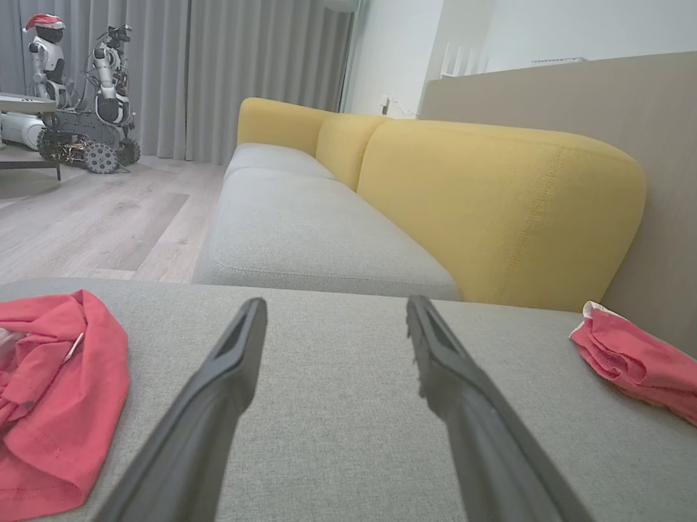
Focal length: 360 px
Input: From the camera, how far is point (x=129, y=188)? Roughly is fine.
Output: About 215cm.
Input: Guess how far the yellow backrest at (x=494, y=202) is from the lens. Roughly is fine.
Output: About 79cm.
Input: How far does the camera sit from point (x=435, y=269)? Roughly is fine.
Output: About 82cm.
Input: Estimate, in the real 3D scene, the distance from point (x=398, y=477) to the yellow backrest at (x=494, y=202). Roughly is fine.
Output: About 67cm.
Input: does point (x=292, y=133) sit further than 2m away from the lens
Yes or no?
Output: Yes.
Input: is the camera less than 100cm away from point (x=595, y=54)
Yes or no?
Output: No.
